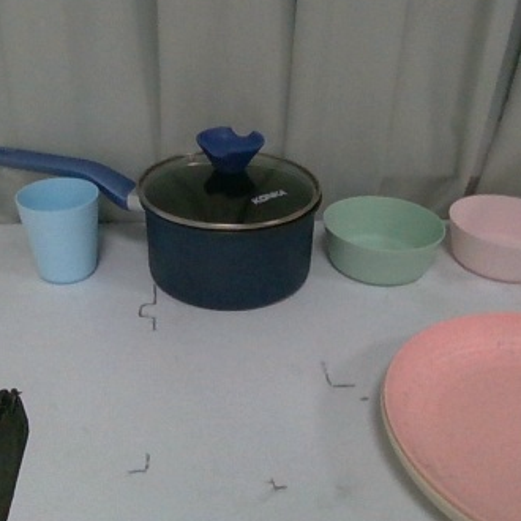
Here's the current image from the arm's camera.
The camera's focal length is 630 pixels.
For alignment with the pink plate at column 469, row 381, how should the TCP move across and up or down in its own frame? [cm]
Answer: right by 19.0 cm and down by 24.9 cm
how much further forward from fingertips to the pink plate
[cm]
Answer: 29.4 cm
